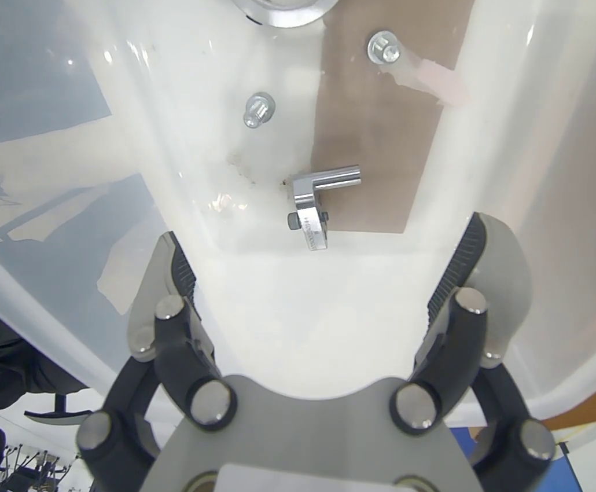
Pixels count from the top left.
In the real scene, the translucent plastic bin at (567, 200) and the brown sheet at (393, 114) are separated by 0.106 m, point to point.
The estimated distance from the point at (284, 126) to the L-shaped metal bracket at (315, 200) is 0.040 m.
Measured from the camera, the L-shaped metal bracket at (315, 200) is 0.141 m away.
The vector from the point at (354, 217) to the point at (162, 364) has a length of 0.131 m.
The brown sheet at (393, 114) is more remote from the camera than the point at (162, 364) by 0.053 m.
